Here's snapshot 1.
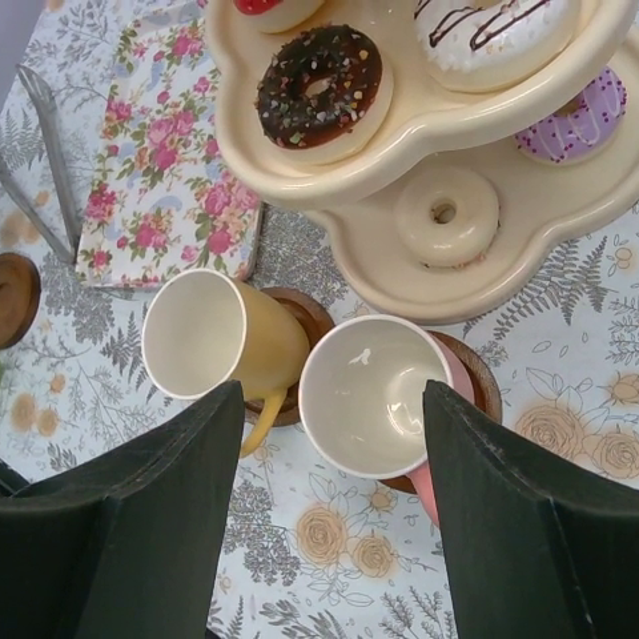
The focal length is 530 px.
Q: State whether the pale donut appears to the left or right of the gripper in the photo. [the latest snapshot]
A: Right.
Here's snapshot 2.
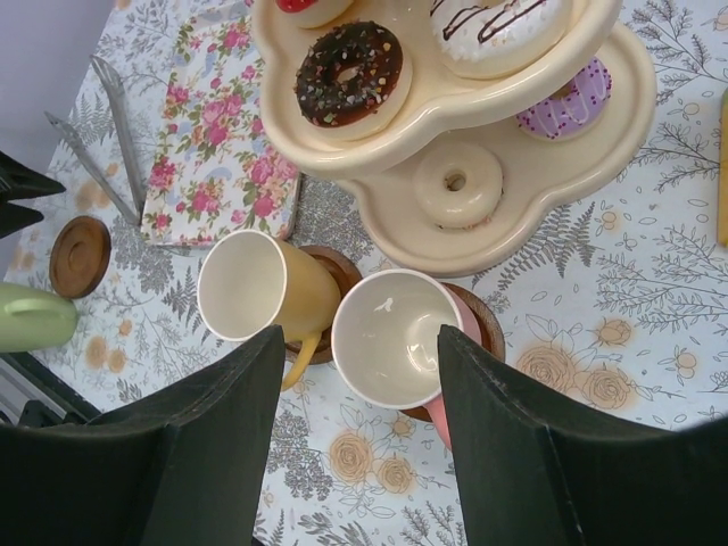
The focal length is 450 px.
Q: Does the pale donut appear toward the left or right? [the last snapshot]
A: Right.
